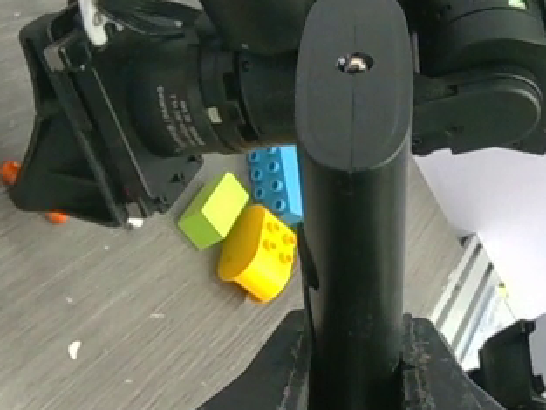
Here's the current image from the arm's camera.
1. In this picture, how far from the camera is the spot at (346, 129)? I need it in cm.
The camera is separated from the spot at (346, 129) by 8.7 centimeters.
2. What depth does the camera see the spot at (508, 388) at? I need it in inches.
The spot at (508, 388) is at a depth of 21.6 inches.
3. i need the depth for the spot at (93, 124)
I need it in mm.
Seen from the camera, the spot at (93, 124) lies at a depth of 349 millimeters.
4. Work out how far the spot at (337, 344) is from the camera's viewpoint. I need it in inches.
The spot at (337, 344) lies at roughly 4.1 inches from the camera.
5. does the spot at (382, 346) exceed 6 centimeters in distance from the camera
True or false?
True
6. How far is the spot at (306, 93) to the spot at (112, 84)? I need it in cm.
From the spot at (306, 93) to the spot at (112, 84) it is 25.6 centimeters.
